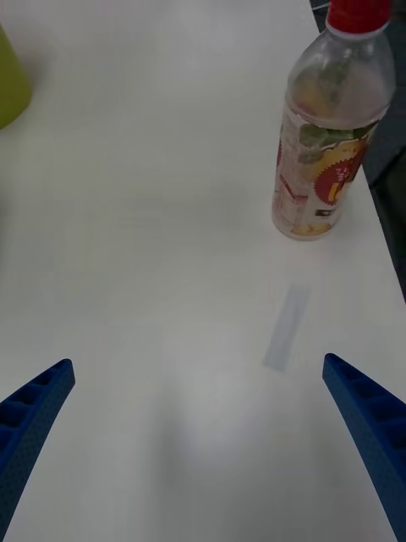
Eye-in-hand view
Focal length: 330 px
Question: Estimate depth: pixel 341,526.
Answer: Looks like 24.0 centimeters.

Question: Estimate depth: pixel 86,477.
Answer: Looks like 27.3 centimeters.

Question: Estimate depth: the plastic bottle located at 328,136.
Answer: Looks like 21.7 centimeters.

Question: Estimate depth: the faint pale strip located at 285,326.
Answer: Looks like 30.5 centimeters.

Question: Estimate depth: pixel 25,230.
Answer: Looks like 38.6 centimeters.

